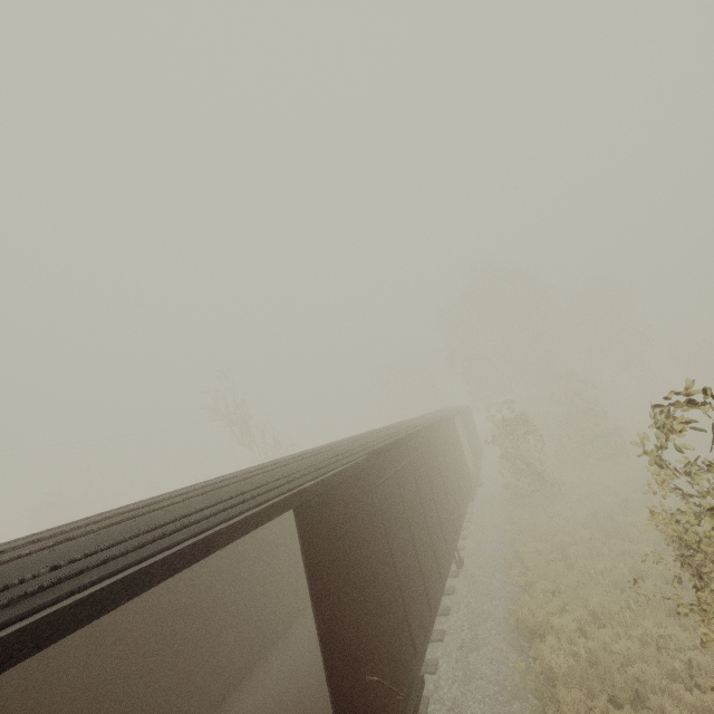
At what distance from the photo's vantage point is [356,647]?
4.46 meters

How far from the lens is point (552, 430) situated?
26.0 m

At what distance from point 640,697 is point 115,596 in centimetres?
939

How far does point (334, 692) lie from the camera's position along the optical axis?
3.85 metres

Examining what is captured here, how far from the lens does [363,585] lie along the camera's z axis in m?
5.05

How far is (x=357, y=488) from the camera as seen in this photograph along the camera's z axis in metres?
5.78

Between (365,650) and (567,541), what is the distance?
10.4m

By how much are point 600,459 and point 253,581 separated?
2179 centimetres

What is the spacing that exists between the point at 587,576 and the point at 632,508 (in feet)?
21.1

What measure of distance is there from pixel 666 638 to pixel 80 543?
10.7 meters

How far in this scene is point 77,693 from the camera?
4.55 meters

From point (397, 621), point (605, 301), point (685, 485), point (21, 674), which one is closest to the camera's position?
point (21, 674)

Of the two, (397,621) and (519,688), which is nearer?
(397,621)

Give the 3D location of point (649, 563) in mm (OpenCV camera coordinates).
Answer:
(8036, 5679, 9797)

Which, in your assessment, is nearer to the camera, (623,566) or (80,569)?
(80,569)

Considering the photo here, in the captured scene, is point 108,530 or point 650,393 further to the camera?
point 650,393

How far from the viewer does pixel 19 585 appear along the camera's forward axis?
7.14ft

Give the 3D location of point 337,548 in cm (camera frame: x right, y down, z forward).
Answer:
(-26, 253, 473)

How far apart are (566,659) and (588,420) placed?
703 inches

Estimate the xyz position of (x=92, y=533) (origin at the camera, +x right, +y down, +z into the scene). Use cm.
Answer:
(-227, 152, 306)

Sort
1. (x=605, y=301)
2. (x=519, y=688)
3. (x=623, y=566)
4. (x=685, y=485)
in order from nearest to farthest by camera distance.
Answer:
(x=519, y=688) → (x=623, y=566) → (x=685, y=485) → (x=605, y=301)

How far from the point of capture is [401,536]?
6957mm

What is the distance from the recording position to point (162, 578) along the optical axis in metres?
2.40
